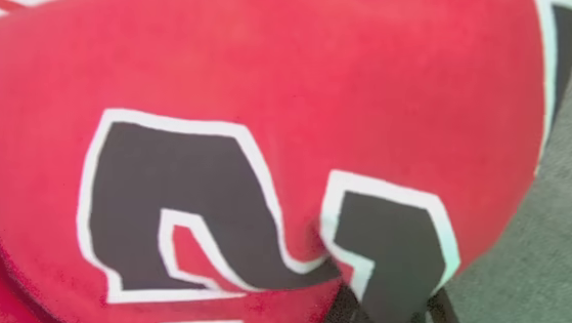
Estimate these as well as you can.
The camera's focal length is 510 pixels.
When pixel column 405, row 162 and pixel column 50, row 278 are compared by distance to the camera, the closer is pixel column 405, row 162.
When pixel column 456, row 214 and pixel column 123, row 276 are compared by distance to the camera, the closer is pixel column 456, row 214.
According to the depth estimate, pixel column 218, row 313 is 107mm from the camera.
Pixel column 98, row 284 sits 111mm from the camera.
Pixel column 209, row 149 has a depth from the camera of 94mm.
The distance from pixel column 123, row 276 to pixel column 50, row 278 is 17mm.
